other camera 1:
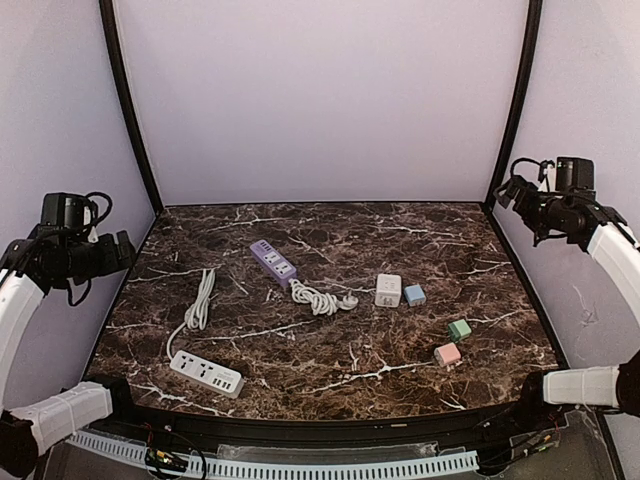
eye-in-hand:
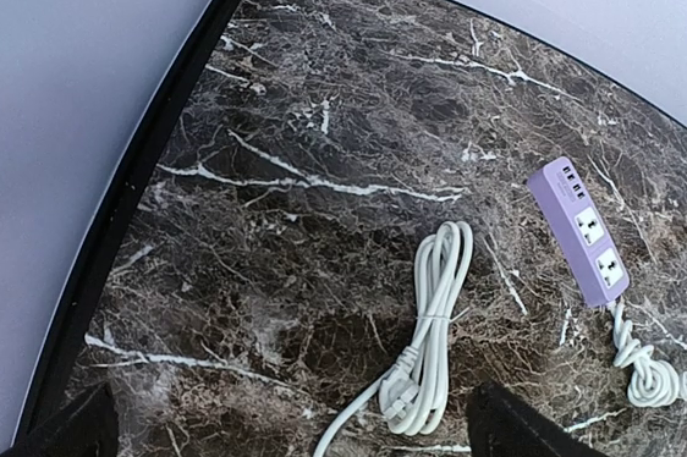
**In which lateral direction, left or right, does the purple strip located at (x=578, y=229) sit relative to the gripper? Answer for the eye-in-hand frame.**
right

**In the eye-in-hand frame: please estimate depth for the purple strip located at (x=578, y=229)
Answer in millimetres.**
349

